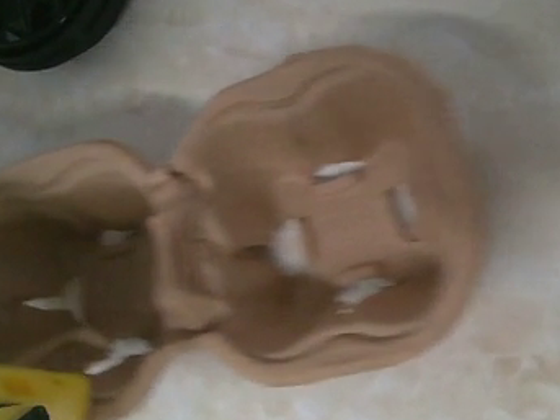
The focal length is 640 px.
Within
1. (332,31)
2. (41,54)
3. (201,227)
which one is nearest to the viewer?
(201,227)

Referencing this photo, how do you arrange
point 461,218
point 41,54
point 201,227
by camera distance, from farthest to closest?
point 41,54 → point 201,227 → point 461,218

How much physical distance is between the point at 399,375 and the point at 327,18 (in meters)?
0.148

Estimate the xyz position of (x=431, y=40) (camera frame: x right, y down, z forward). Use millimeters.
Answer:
(60, -67, 248)

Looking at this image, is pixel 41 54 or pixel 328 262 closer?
pixel 328 262

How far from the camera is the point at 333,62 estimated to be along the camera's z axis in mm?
214

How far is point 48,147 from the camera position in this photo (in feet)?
1.057

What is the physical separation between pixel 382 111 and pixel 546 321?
3.65 inches

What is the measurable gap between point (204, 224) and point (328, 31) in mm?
98

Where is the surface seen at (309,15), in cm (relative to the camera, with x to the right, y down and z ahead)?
(1.3, -8.3, 27.3)

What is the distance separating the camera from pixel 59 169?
259mm

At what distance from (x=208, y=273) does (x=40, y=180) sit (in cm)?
8.2

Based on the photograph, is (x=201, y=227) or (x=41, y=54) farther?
(x=41, y=54)

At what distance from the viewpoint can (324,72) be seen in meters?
0.216

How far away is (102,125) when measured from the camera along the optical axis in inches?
12.24

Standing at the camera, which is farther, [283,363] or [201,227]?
[201,227]

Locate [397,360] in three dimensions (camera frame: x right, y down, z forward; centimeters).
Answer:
(3.7, 4.8, 20.2)

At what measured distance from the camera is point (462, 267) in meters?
0.206

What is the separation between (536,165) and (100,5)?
0.649ft

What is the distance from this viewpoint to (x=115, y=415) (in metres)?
0.229

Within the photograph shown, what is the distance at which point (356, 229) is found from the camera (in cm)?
24.7

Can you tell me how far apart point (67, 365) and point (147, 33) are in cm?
15.1

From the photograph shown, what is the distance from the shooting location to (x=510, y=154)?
0.229 metres
